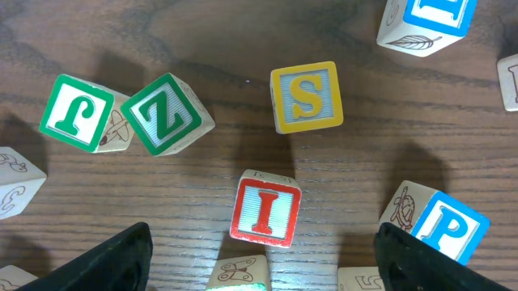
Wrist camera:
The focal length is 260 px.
For a straight-on approach to the block near (304, 89), what lateral and vertical repositioning does the gripper need first?
[1] left 21 mm / up 42 mm
[2] right 21 mm / up 42 mm
[3] left 21 mm / down 42 mm
[4] right 21 mm / down 42 mm
=> 2
In gripper-forward terms, how far away is the block near (304, 89) from the tips?
[1] 96 mm
[2] 50 mm
=> 2
